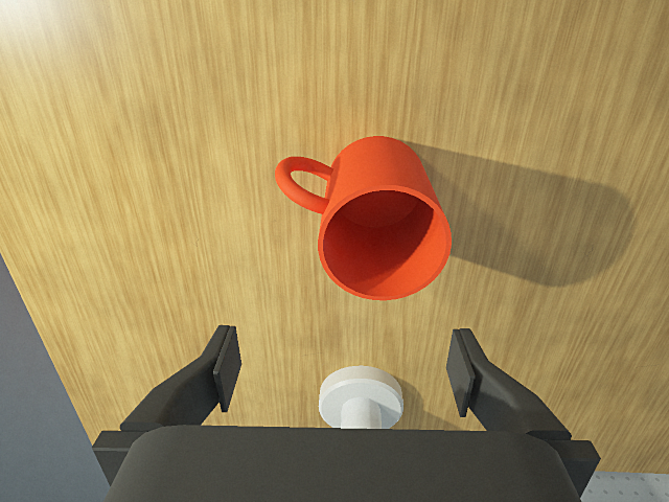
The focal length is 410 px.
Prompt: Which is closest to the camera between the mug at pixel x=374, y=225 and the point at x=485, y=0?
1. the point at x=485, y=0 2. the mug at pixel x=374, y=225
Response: 1. the point at x=485, y=0

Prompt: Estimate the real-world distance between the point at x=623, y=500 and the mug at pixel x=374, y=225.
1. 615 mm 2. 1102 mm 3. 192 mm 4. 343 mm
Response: 1. 615 mm

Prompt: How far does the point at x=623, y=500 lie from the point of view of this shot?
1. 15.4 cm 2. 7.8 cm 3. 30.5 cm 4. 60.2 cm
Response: 4. 60.2 cm

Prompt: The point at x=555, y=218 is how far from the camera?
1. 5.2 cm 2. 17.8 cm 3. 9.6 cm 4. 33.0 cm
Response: 4. 33.0 cm

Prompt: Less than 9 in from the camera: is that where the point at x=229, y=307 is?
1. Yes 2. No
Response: 2. No

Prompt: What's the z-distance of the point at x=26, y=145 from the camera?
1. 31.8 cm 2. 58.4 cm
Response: 1. 31.8 cm

